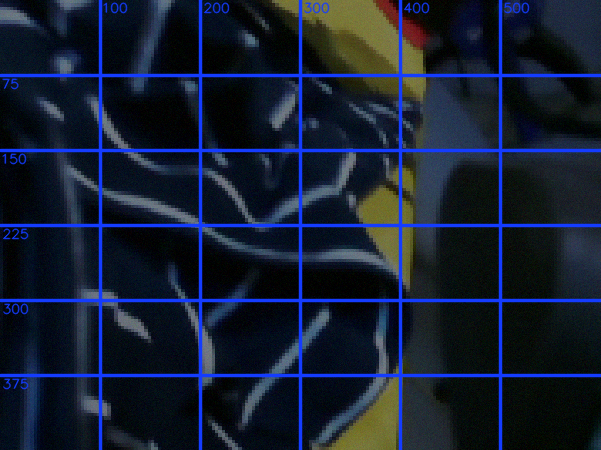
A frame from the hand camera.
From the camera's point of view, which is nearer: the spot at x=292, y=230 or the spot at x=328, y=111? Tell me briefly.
The spot at x=292, y=230, I think.
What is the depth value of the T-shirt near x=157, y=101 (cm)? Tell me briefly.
Roughly 24.5 cm from the viewpoint.
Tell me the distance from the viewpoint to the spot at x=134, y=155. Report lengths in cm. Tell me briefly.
Close to 23.7 cm.
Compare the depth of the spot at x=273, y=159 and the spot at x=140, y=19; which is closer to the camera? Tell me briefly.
The spot at x=140, y=19, I think.
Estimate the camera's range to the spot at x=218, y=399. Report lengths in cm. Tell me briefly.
The spot at x=218, y=399 sits about 24.2 cm away.
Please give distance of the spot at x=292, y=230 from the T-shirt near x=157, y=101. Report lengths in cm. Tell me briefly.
Looks like 5.4 cm.
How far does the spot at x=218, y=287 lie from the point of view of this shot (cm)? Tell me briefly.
The camera is 24.0 cm from the spot at x=218, y=287.
